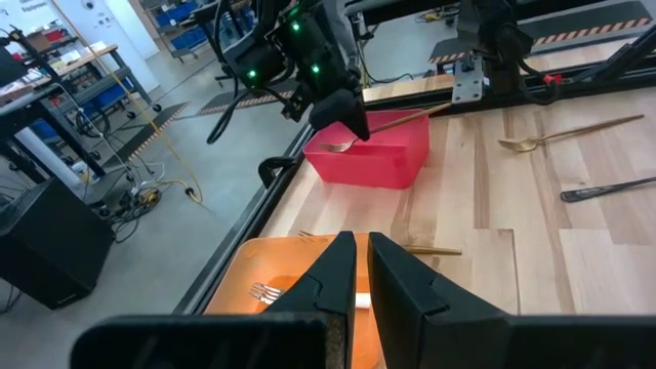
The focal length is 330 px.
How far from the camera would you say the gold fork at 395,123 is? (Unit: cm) ~55.7 centimeters
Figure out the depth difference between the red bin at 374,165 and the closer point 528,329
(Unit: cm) ~45.2 centimeters
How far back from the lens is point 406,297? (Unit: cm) ~6.6 centimeters
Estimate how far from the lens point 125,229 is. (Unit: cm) ~254.2 centimeters
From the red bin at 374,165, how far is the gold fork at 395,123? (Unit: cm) ~11.2 centimeters
